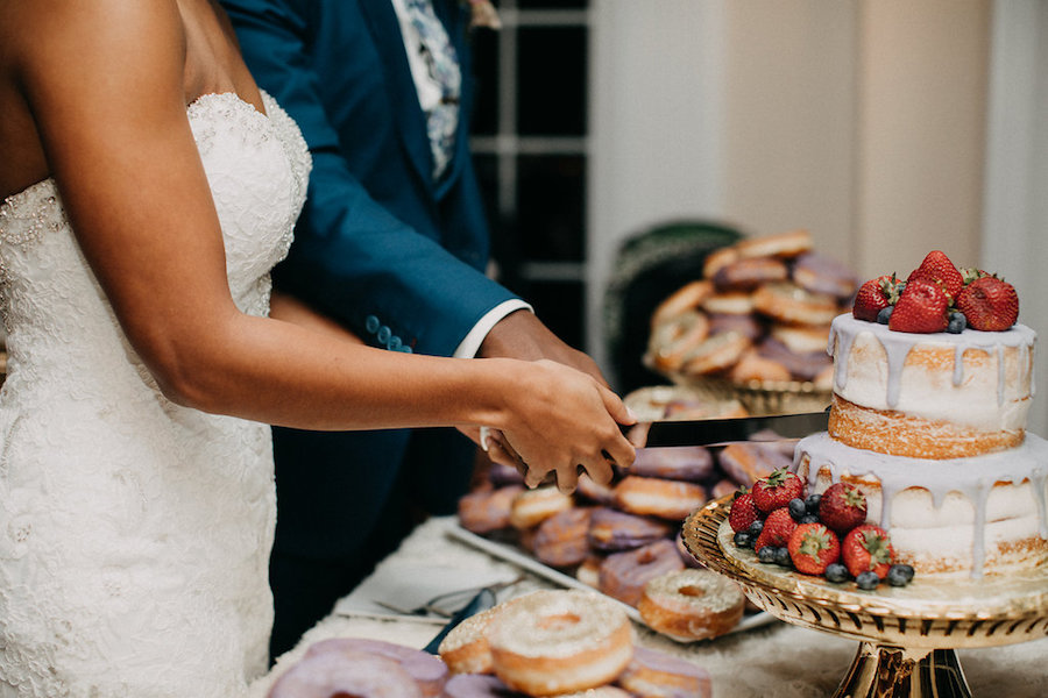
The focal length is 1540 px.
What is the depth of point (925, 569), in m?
1.189
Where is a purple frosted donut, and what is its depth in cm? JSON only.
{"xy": [673, 463], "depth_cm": 155.6}
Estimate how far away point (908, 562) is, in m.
1.191
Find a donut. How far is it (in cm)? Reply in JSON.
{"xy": [692, 604], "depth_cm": 137.6}
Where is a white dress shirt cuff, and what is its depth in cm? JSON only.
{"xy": [487, 327], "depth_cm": 135.9}
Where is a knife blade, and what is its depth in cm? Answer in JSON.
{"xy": [726, 428], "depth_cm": 130.7}
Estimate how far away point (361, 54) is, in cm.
155.3
